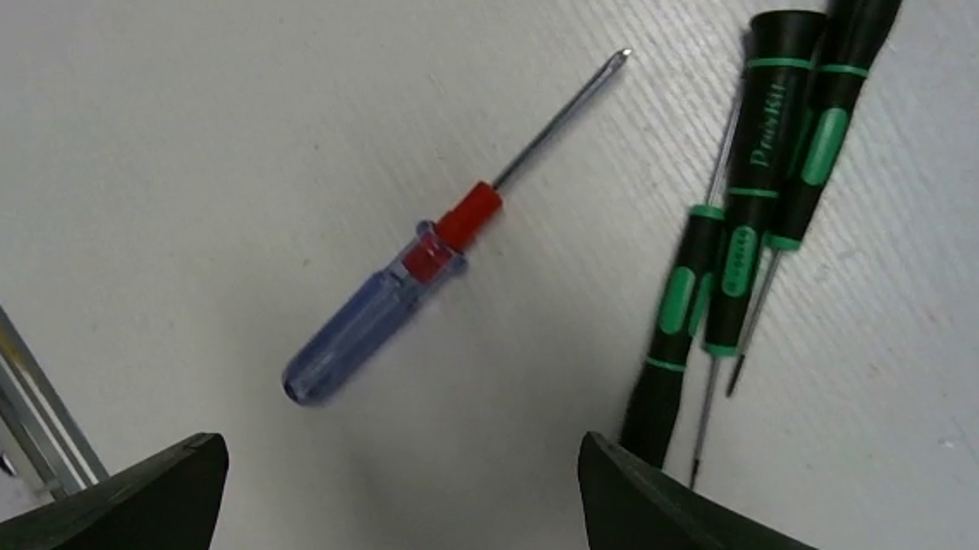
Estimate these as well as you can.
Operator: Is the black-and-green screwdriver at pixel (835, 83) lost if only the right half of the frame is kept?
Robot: no
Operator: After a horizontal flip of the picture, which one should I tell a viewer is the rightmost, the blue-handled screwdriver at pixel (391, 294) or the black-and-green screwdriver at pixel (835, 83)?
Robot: the blue-handled screwdriver
